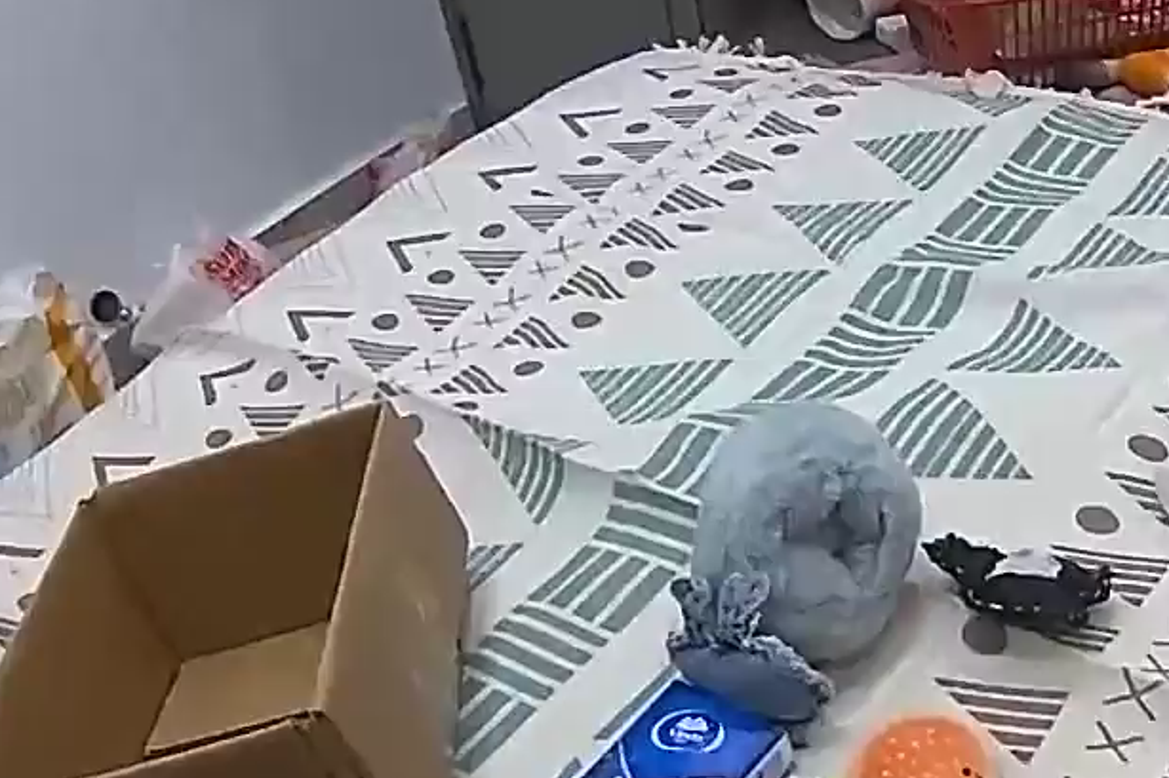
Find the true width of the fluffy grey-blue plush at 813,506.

My estimate is 3.1in.

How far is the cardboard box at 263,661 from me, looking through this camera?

It's about 23.0in away.

